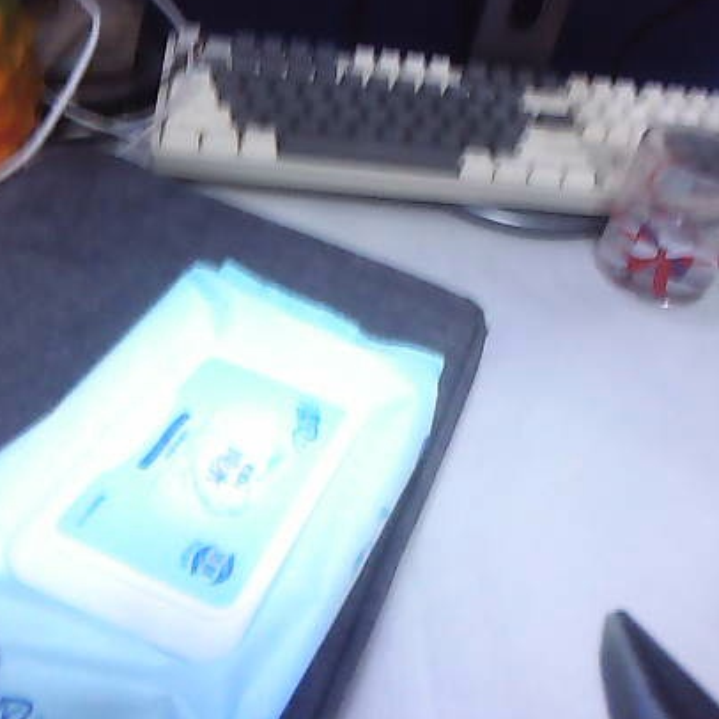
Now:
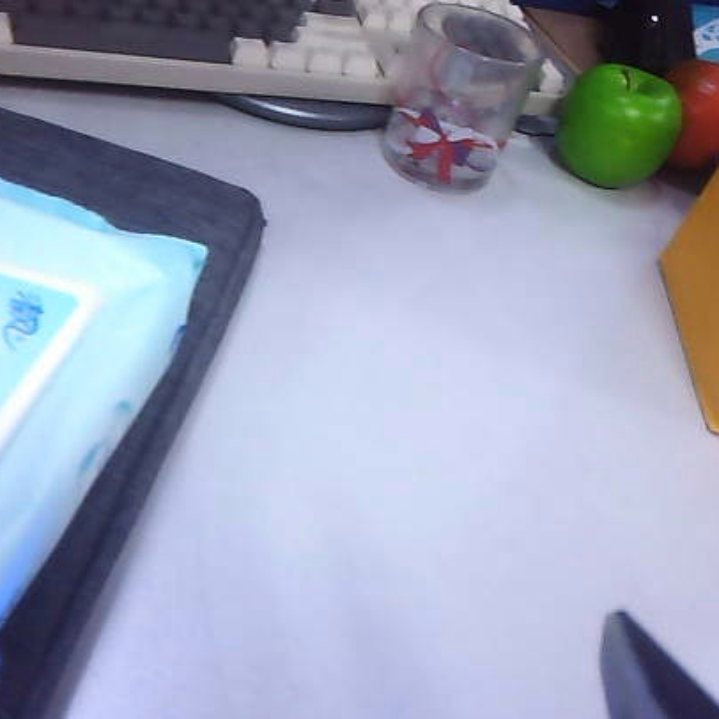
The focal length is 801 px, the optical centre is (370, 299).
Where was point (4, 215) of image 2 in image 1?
[287, 329]
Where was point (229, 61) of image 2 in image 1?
[457, 175]
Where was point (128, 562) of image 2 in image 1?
[368, 648]
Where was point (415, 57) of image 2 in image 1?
[634, 174]
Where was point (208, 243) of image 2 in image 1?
[441, 354]
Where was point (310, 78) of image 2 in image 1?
[531, 191]
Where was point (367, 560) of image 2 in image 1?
[584, 679]
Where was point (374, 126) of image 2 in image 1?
[588, 236]
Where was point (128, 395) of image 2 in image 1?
[385, 500]
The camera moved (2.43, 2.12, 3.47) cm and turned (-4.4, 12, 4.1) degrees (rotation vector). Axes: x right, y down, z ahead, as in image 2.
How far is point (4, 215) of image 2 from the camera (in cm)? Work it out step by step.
In image 1: (287, 329)
Lens distortion: small
Without the rotation = (287, 329) rotated by (4.4, -12, -4.1) degrees = (111, 280)
Shift in x = 111 − 4 = 107 px
Pixels from centre = 111 − 370 = -259 px
Depth = (focal length × move right − pixels from centre × move ahead) ÷ shift = (801 × 2.43 − (-259) × 3.47) ÷ 107 = (1946.43 − (-898.73)) ÷ 107 = 2845.16 ÷ 107 = 26.6 cm
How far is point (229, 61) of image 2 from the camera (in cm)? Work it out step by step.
In image 1: (457, 175)
Lens distortion: small
Without the rotation = (457, 175) rotated by (4.4, -12, -4.1) degrees = (277, 111)
Shift in y = 111 − 61 = 50 px
Pixels from centre = 111 − 299 = -188 px
Depth = (focal length × move down − pixels from centre × move ahead) ÷ shift = (801 × 2.12 − (-188) × 3.47) ÷ 50 = (1698.12 − (-652.36)) ÷ 50 = 2350.48 ÷ 50 = 47.0 cm
